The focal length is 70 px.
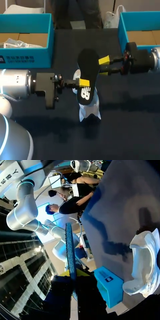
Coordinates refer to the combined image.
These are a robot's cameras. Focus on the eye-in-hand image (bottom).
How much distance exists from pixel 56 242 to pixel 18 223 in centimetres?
206.4

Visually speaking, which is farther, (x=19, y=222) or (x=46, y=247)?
(x=46, y=247)

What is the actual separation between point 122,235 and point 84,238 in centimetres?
155.3

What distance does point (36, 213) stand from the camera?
29.4 cm

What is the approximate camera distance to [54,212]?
1340 mm

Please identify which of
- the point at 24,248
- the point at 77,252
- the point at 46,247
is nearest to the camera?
the point at 77,252

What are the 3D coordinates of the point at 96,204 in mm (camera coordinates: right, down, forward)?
(120, -248, 446)

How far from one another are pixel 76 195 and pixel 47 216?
35.68 inches

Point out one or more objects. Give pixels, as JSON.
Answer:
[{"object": "insole", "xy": [69, 246]}, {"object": "shoe", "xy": [145, 263]}]

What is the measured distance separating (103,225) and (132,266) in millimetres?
326

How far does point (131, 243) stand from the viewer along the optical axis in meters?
0.150

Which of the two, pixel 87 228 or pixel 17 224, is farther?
pixel 87 228

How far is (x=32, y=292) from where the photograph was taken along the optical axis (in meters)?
2.954

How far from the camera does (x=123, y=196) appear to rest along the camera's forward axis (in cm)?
20.7

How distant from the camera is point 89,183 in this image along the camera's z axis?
896mm

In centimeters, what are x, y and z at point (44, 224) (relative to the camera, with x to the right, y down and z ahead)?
(-28.3, -12.7, 50.7)

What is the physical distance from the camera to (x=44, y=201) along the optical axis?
1.909m

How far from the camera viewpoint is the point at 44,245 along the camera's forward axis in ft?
7.117
